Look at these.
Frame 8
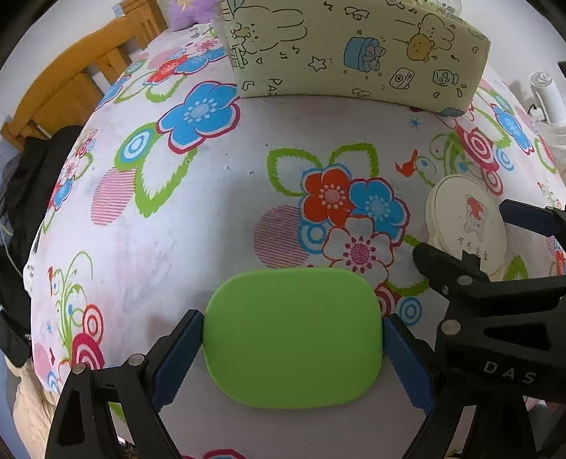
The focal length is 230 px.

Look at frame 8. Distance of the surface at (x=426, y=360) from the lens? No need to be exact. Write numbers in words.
Six centimetres
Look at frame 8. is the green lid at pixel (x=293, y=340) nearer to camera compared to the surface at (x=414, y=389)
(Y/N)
N
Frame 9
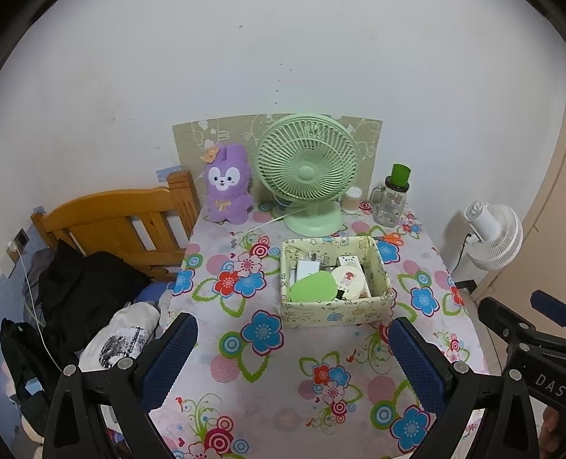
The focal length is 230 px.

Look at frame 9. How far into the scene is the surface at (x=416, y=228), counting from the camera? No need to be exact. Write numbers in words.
Sixty-four centimetres
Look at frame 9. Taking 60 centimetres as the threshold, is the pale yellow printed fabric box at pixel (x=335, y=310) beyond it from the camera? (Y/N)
N
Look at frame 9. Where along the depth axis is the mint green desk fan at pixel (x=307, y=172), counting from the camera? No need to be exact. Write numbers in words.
Forty-five centimetres
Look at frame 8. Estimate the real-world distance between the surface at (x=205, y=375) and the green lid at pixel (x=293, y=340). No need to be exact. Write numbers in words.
Six centimetres
